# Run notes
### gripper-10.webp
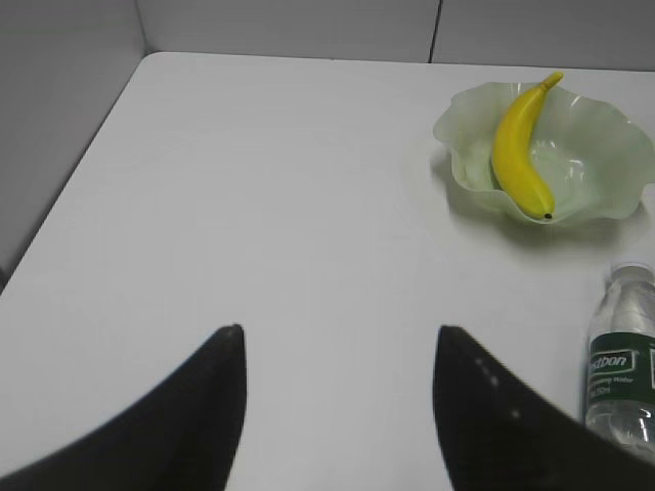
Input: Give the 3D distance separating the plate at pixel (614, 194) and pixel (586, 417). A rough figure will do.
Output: 240 mm
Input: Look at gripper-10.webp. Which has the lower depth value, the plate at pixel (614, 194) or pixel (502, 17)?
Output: the plate at pixel (614, 194)
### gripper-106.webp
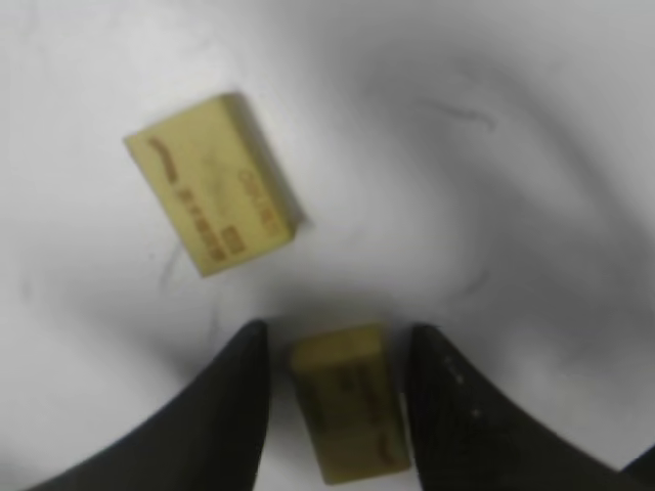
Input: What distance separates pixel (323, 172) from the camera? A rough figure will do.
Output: 107 mm
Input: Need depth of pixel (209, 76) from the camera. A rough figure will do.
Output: 101 mm
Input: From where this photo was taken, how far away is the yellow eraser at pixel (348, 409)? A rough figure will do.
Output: 114 mm
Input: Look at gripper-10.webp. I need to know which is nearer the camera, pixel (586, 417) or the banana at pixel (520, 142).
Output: pixel (586, 417)
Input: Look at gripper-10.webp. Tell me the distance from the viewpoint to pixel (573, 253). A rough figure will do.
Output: 468 mm
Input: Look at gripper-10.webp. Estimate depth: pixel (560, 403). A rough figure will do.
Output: 370 mm
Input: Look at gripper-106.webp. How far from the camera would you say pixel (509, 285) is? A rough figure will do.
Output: 115 mm
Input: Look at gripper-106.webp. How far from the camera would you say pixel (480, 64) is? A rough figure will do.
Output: 100 mm
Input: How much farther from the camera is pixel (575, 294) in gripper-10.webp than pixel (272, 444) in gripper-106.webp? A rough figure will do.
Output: 306 mm
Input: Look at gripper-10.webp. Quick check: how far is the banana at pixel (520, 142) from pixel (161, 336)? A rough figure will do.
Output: 391 mm
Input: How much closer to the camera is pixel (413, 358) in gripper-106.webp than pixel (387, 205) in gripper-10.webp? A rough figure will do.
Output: 395 mm
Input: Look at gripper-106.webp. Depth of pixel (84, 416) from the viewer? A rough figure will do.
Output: 128 mm
